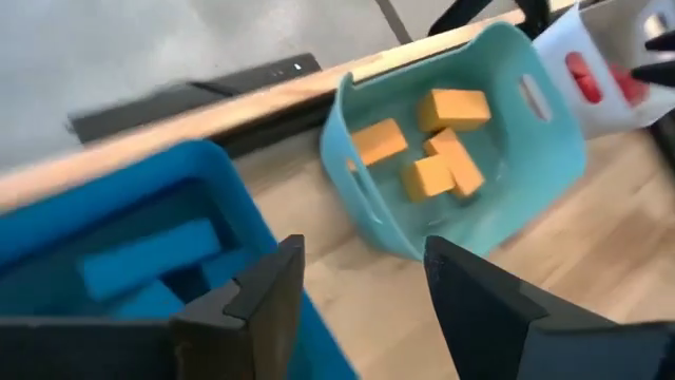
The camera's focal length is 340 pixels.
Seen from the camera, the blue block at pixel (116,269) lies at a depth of 0.200 m.
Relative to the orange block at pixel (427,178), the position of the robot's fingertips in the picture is lower.
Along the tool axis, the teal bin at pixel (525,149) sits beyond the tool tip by 0.222 m.
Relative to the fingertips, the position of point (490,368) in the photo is lower.
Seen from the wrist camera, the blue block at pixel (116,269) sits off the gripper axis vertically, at 0.055 m down.
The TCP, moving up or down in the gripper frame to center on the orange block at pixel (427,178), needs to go 0.028 m down.
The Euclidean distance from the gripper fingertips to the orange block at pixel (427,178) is 0.182 m.
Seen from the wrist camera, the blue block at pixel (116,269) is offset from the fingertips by 0.142 m left.
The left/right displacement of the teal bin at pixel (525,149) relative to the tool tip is 0.166 m right.
